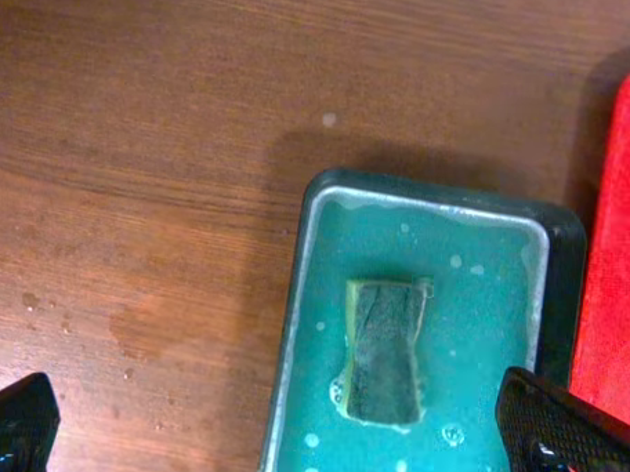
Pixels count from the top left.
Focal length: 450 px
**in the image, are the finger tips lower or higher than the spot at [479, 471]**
higher

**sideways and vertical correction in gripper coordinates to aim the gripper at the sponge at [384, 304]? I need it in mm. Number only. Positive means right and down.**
+75, +112

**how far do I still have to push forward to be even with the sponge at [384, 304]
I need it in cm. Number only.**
19.6

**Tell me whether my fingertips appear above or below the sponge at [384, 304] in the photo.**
below

